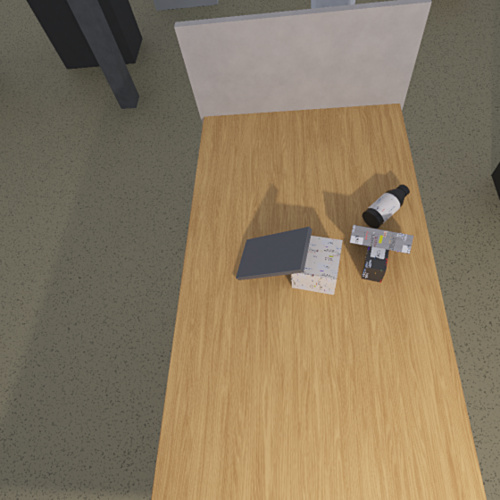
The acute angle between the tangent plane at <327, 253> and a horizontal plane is 0°.
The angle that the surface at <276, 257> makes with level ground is 33°.
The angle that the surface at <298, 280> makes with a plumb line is 0°.
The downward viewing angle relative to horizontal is 60°.
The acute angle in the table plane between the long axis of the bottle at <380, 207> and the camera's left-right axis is 42°.
